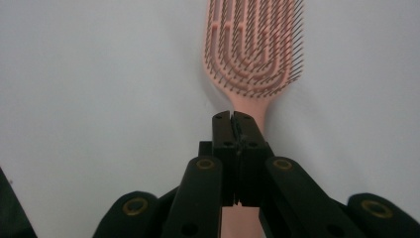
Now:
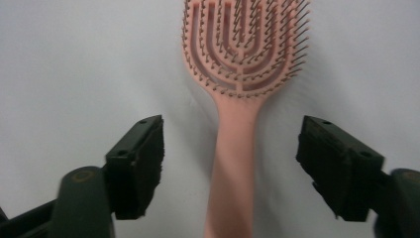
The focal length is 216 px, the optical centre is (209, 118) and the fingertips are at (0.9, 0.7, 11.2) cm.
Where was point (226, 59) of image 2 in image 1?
[240, 68]
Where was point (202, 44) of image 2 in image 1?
[220, 56]
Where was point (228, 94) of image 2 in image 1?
[242, 94]
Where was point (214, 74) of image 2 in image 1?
[230, 79]
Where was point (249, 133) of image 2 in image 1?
[261, 125]
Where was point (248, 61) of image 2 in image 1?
[256, 71]
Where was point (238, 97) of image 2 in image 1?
[250, 97]
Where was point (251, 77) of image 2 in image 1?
[259, 82]
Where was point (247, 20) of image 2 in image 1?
[255, 40]
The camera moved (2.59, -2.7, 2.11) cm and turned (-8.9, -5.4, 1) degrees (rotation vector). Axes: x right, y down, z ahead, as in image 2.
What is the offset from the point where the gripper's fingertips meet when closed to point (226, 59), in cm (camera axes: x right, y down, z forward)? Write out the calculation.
Match in image 1: (240, 68)
Lens distortion: small
Without the rotation = (240, 68) rotated by (8.9, 5.4, -1) degrees = (262, 29)
Shift in x = 262 - 226 = 36 px
Pixels from centre = 262 - 209 = 53 px
Depth = (focal length · move right - pixels from centre · move ahead) / shift = (216 · 2.59 - 53 · 2.11) / 36 = (559.44 - 111.83) / 36 = 447.61 / 36 = 12.4 cm
Right of the camera = (x - centre x) · depth / focal length = (226 - 209) · 12.4 / 216 = 1.0 cm
Down from the camera = (y - centre y) · depth / focal length = (59 - 118) · 12.4 / 216 = -3.4 cm
Offset = (right, down, depth) - fingertips = (1.0, -3.4, 12.4) - (0.9, 0.7, 11.2) = (0.1, -4.1, 1.2) cm
If I closed now, would that point be between the fingertips? no
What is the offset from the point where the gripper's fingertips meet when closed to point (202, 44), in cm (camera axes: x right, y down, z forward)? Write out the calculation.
Match in image 1: (220, 56)
Lens distortion: small
Without the rotation = (220, 56) rotated by (8.9, 5.4, -1) degrees = (240, 16)
Shift in x = 240 - 202 = 38 px
Pixels from centre = 240 - 209 = 31 px
Depth = (focal length · move right - pixels from centre · move ahead) / shift = (216 · 2.59 - 31 · 2.11) / 38 = (559.44 - 65.41) / 38 = 494.03 / 38 = 13.0 cm
Right of the camera = (x - centre x) · depth / focal length = (202 - 209) · 13.0 / 216 = -0.4 cm
Down from the camera = (y - centre y) · depth / focal length = (44 - 118) · 13.0 / 216 = -4.5 cm
Offset = (right, down, depth) - fingertips = (-0.4, -4.5, 13.0) - (0.9, 0.7, 11.2) = (-1.3, -5.2, 1.8) cm
If I closed now, would that point be between the fingertips? no
